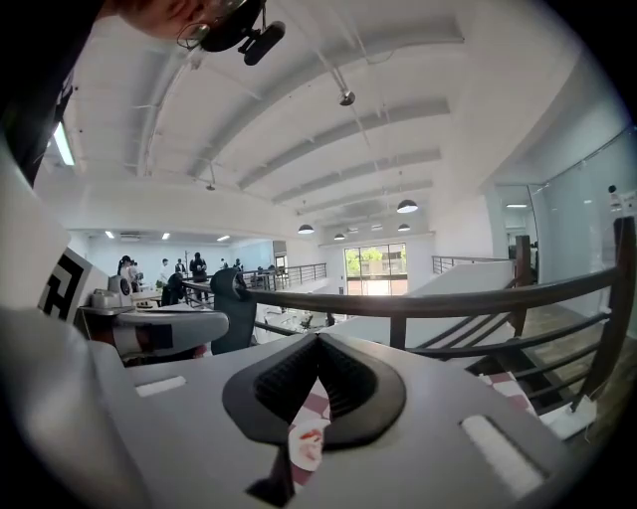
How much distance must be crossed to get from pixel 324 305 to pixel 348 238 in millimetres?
5541

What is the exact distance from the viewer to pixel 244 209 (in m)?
4.342

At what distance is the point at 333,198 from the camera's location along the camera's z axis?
5281mm

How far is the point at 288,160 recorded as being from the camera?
3110mm

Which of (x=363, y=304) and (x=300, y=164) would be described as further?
(x=300, y=164)

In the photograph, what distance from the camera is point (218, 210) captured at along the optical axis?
145.20 inches

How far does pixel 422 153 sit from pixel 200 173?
5409mm

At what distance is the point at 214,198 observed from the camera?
3573 mm

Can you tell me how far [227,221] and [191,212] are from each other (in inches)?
40.42

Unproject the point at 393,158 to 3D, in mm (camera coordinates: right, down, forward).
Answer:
(1943, -2596, 3274)

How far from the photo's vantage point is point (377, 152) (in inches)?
121.05

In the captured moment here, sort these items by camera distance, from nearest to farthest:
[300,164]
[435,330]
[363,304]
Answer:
1. [363,304]
2. [435,330]
3. [300,164]

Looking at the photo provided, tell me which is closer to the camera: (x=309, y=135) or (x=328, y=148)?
(x=309, y=135)

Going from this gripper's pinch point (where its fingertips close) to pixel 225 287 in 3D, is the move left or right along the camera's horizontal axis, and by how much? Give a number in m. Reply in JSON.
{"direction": "left", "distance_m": 0.496}

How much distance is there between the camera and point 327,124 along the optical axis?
2.319 meters

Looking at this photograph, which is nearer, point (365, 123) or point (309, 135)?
point (365, 123)

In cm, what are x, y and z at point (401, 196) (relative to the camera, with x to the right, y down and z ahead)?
(287.3, -215.0, 465.2)

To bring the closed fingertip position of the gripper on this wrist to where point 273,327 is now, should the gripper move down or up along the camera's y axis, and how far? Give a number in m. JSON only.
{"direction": "down", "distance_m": 0.377}

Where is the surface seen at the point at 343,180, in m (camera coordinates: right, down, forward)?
(0.704, -2.205, 3.969)

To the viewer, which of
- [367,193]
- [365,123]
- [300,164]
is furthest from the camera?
[367,193]

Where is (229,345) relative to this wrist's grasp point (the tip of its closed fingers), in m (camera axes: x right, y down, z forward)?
(-0.491, 0.434, 0.590)

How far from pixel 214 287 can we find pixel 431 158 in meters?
4.836

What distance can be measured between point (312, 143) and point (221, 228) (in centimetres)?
321.2

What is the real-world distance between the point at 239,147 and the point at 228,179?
4.472ft

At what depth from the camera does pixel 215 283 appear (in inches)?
31.78

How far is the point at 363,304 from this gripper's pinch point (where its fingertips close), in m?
0.499

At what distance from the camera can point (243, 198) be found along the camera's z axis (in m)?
4.307
